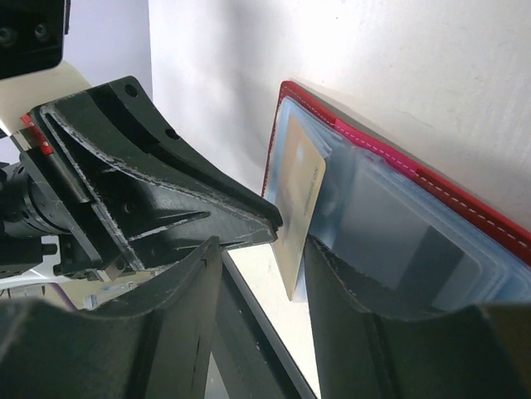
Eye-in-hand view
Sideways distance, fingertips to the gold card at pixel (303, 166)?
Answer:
20 mm to the right.
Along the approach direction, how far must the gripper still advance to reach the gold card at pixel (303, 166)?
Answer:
38 mm ahead.
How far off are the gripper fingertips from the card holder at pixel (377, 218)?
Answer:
51 mm.
